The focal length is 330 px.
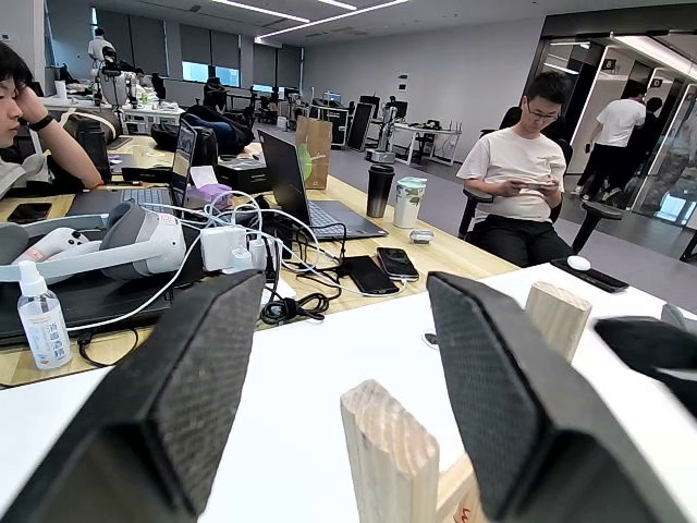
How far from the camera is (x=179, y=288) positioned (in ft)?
1.85

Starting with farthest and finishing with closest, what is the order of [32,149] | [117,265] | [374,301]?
[32,149]
[374,301]
[117,265]

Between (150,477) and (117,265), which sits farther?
(117,265)

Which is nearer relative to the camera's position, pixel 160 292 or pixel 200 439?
pixel 200 439

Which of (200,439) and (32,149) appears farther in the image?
(32,149)

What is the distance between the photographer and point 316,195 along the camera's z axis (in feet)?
4.29

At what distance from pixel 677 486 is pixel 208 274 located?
73.8 centimetres

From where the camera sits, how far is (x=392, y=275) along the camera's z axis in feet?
2.43

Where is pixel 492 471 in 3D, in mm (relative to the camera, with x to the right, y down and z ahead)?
(28, 39, 63)

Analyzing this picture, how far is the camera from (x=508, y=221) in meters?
1.65

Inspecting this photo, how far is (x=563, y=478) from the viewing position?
0.166 ft

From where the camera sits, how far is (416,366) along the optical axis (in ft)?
1.61

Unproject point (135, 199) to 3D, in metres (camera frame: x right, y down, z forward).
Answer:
(-0.616, -0.204, 0.968)

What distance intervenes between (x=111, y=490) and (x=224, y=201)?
104.1cm

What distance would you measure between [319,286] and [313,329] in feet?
0.50

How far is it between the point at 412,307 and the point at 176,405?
597 mm

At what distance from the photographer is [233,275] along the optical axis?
90mm

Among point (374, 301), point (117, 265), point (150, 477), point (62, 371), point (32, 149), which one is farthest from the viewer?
point (32, 149)

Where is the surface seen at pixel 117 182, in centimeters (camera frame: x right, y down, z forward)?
(-76.8, -29.2, 111.0)

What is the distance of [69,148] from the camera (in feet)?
3.05

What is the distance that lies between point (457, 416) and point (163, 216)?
650 millimetres

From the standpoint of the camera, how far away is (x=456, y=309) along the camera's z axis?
0.263ft

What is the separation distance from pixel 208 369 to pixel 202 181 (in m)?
1.04
